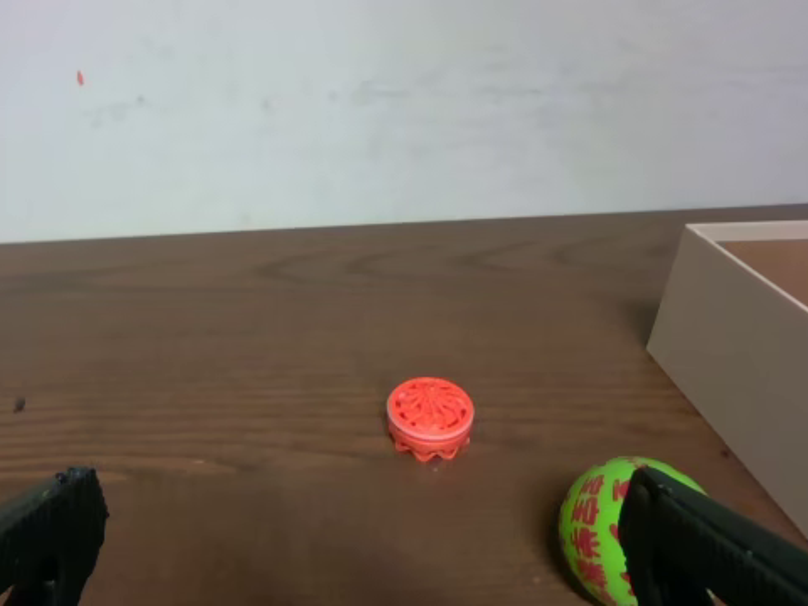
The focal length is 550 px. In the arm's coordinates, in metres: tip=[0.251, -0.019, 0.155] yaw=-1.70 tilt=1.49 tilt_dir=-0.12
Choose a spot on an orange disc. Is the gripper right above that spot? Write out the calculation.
Orange disc: at (428, 404)
Where the gripper would land: below the image
Error right in the image ~ 0.044 m
Error up in the image ~ 0.191 m
Image right, in the arm's axes = (cos(yaw), sin(yaw)) = (cos(-1.70), sin(-1.70)) = (-0.129, -0.992)
Image up, in the arm's axes = (-sin(yaw), cos(yaw)) = (0.992, -0.129)
Move = error right * image right + error up * image up = 0.044 * (-0.129, -0.992) + 0.191 * (0.992, -0.129) = (0.184, -0.068) m
Target = tip + move = (0.251, -0.019) + (0.184, -0.068) = (0.435, -0.087) m
Distance to move = sqrt(0.184**2 + (-0.068)**2) = 0.196 m
Lined up (within 0.02 m)? 0.196 >= 0.02, so no
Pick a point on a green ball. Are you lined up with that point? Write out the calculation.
Green ball: at (593, 502)
Where the gripper would land: below the image
Error right in the image ~ 0.102 m
Error up in the image ~ 0.093 m
Image right, in the arm's axes = (cos(yaw), sin(yaw)) = (cos(-1.70), sin(-1.70)) = (-0.129, -0.992)
Image up, in the arm's axes = (-sin(yaw), cos(yaw)) = (0.992, -0.129)
Move = error right * image right + error up * image up = 0.102 * (-0.129, -0.992) + 0.093 * (0.992, -0.129) = (0.079, -0.113) m
Target = tip + move = (0.251, -0.019) + (0.079, -0.113) = (0.330, -0.132) m
Distance to move = sqrt(0.079**2 + (-0.113)**2) = 0.138 m
Lined up (within 0.02 m)? 0.138 >= 0.02, so no
